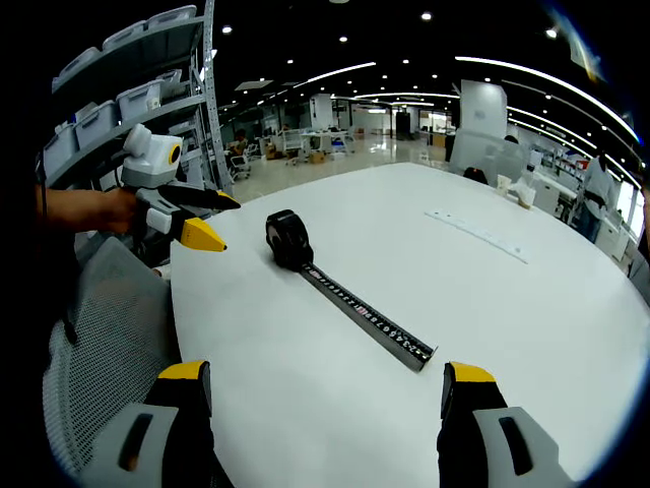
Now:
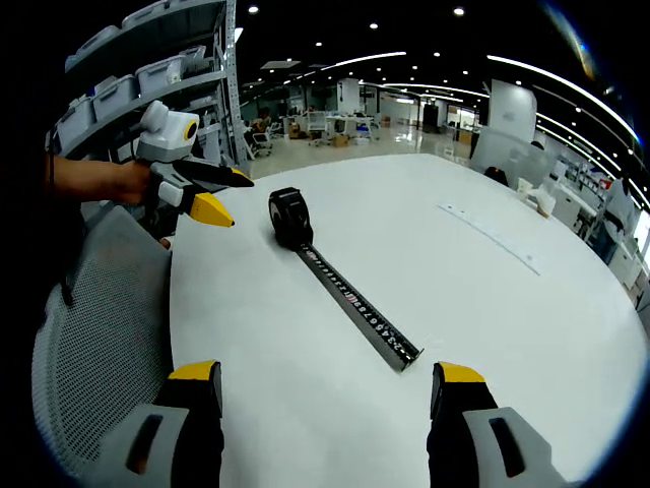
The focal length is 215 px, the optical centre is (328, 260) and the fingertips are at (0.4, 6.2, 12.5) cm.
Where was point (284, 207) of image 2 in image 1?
[284, 230]
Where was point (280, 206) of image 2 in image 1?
[279, 229]
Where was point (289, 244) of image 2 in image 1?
[291, 265]
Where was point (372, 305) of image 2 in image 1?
[382, 315]
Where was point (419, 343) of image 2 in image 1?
[432, 342]
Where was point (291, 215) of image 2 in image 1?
[292, 237]
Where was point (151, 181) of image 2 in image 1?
[139, 208]
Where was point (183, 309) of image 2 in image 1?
[190, 336]
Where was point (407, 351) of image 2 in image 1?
[423, 351]
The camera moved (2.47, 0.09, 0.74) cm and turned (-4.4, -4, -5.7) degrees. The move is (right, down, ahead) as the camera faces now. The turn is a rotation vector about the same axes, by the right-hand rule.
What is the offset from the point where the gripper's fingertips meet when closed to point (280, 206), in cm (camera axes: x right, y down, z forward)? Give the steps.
Match in image 1: (279, 229)
Lens distortion: small
Without the rotation = (279, 229) rotated by (4.4, 4, 5.7) degrees = (298, 208)
Parallax in x = 298 - 280 = 18 px
Pixels from centre = 298 - 328 = -30 px
Depth = (focal length × move right - pixels from centre × move ahead) / parallax = (215 × 2.47 - (-30) × 0.74) / 18 = (531.05 - (-22.2)) / 18 = 553.25 / 18 = 30.7 cm
Right of the camera ≈ -7.0 cm
Down from the camera ≈ -7.9 cm
From the fingertips = (right, down, depth) - fingertips = (-7.0, -7.9, 30.7) - (0.4, 6.2, 12.5) = (-7.4, -14.1, 18.2) cm
Would closing now pinch that exact spot? no
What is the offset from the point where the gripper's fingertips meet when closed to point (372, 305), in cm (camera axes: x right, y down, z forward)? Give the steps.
Match in image 1: (382, 315)
Lens distortion: small
Without the rotation = (382, 315) rotated by (4.4, 4, 5.7) degrees = (392, 304)
Parallax in x = 392 - 372 = 20 px
Pixels from centre = 392 - 328 = 64 px
Depth = (focal length × move right - pixels from centre × move ahead) / parallax = (215 × 2.47 - 64 × 0.74) / 20 = (531.05 - 47.36) / 20 = 483.69 / 20 = 24.2 cm
Right of the camera ≈ 5.1 cm
Down from the camera ≈ 5.2 cm
From the fingertips = (right, down, depth) - fingertips = (5.1, 5.2, 24.2) - (0.4, 6.2, 12.5) = (4.7, -1.0, 11.7) cm
Would closing now pinch that exact spot? no
